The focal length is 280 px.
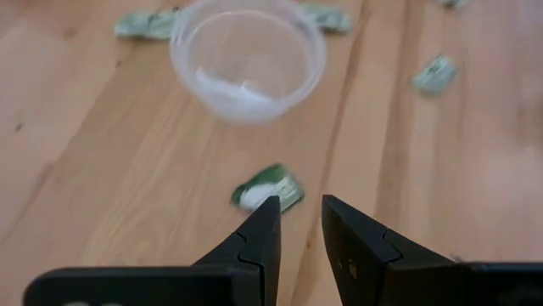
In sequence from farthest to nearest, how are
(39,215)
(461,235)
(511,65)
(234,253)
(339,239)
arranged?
1. (511,65)
2. (461,235)
3. (39,215)
4. (339,239)
5. (234,253)

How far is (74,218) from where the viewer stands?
0.18 m

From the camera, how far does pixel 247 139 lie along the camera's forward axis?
223mm

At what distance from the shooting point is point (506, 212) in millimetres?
239

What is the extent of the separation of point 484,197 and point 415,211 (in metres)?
0.07

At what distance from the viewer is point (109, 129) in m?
0.21

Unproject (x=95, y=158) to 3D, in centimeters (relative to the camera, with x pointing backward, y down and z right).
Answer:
(-19.9, 0.2, -13.0)

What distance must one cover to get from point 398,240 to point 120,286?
61 mm

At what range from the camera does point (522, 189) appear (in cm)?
25.0

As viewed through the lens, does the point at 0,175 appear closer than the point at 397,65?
Yes

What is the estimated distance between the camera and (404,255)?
0.06 m

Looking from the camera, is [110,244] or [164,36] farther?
[164,36]

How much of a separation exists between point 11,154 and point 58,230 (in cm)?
6.6

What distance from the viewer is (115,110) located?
8.40 inches

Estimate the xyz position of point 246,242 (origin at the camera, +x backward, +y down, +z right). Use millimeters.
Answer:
(-68, 21, -7)

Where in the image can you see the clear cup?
(247, 55)

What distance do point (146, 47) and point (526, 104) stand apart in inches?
15.13

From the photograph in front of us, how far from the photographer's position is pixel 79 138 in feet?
0.66
